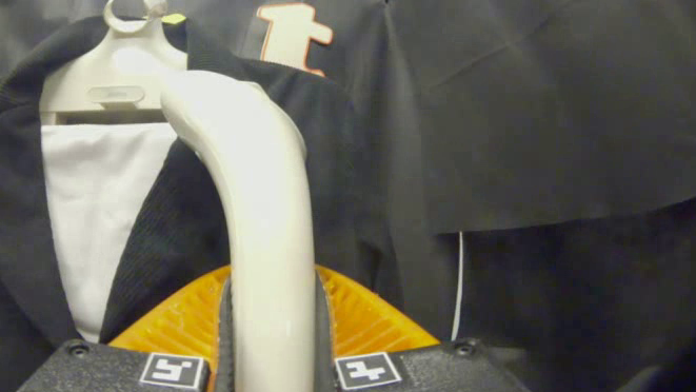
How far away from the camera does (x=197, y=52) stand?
213 mm

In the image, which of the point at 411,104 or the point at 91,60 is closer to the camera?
the point at 91,60

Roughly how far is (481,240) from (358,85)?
1.811 feet

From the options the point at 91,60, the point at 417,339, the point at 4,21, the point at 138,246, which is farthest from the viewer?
the point at 4,21

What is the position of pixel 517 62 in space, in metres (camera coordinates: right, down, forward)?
(0.324, -0.250, 0.517)

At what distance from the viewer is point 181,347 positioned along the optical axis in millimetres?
82

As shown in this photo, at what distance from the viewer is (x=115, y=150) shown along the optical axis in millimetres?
187

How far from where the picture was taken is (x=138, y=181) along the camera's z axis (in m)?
0.19

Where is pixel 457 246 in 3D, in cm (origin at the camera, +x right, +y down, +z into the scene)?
(27.6, 15.1, 81.2)

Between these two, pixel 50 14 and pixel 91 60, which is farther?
pixel 50 14

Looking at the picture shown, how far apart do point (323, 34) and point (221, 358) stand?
0.89 m

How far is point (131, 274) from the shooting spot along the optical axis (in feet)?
0.51

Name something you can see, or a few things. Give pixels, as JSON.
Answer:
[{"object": "steamer handle", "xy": [270, 242]}]

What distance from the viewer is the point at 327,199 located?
0.23 m

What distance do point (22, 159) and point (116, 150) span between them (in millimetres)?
77

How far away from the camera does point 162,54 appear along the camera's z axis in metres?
0.22

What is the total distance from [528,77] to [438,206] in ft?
1.26

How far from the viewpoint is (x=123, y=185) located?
0.19 meters
